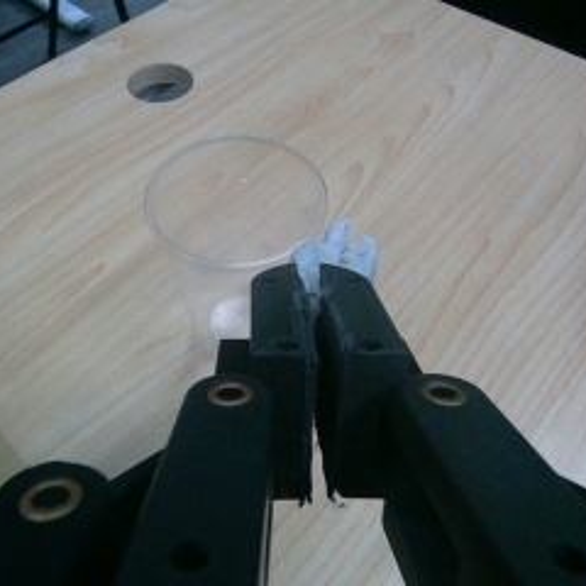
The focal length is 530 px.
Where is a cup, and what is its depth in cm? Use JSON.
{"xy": [235, 198], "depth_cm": 24.6}
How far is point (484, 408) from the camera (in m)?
0.070
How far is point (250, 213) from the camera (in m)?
0.249
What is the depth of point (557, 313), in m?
0.286
